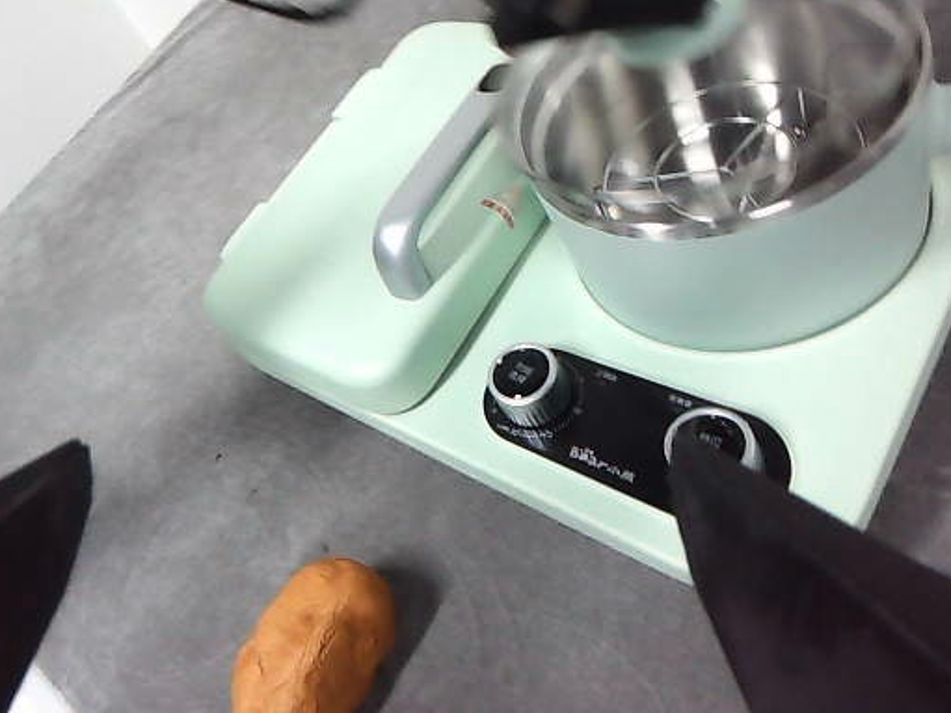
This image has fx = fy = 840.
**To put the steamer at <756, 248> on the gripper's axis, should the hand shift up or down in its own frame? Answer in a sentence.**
For pointing at the steamer at <756, 248>, the required vertical shift in the tool frame is down.

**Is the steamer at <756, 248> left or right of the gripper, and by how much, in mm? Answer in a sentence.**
The lateral offset of the steamer at <756, 248> from the gripper fingertips is 135 mm right.

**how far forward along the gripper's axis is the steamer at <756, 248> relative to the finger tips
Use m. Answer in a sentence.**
The along-axis distance from the fingertips to the steamer at <756, 248> works out to 0.179 m.

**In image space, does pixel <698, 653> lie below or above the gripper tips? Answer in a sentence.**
Pixel <698, 653> appears below the gripper tips in the image.

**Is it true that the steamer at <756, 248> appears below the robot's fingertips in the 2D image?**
No.

